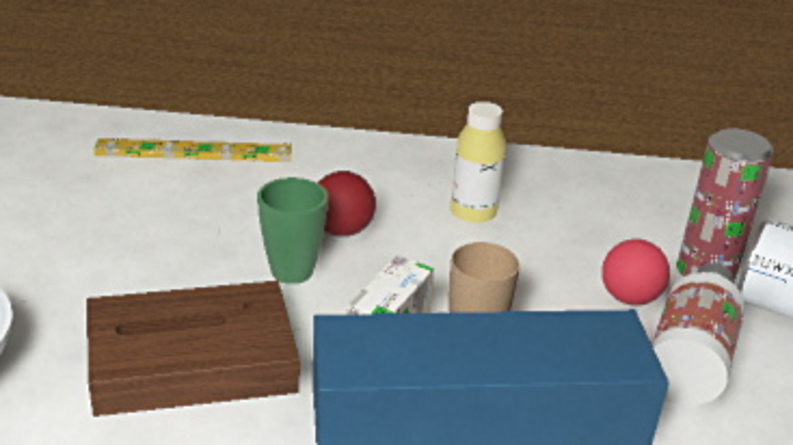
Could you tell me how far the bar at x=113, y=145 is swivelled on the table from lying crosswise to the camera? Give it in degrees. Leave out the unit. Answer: 2
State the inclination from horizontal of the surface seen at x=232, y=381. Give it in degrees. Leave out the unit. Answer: 90
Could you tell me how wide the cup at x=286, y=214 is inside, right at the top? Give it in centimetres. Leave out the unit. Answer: 5.2
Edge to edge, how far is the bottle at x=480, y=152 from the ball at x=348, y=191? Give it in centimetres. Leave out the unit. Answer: 8.1
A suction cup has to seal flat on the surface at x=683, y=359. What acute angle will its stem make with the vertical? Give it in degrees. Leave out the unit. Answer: 90
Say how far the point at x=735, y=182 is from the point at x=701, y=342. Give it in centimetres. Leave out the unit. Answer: 16.7
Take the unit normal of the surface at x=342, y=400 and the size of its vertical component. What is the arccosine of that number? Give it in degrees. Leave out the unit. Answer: 88
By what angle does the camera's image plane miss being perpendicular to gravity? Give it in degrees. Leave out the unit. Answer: 57
